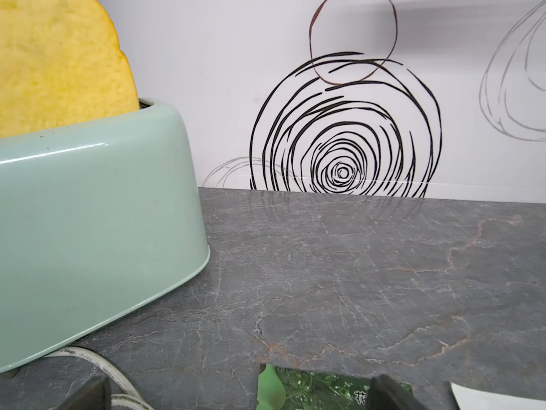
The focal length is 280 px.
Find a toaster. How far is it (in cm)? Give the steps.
Location: (21, 236)
Endpoints: (5, 138), (46, 353)
Span in the image = sqrt((46 - 5)**2 + (353 - 138)**2) = 219 px
Actual span ~ 15.5 cm
Distance from the camera = focal length * actual span / span in the image = 280 * 15.5 / 219 = 19.8 cm
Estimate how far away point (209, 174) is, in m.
0.53
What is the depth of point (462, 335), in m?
0.25
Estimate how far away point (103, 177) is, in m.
0.20
